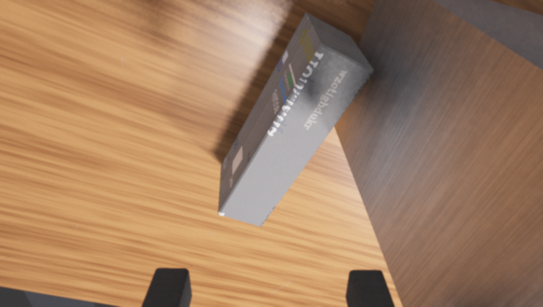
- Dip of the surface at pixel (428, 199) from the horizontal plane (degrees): 90 deg
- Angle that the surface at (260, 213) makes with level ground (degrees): 0 deg
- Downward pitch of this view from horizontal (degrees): 52 deg
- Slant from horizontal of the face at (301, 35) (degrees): 90 deg
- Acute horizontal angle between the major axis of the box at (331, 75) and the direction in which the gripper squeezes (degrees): 63 deg
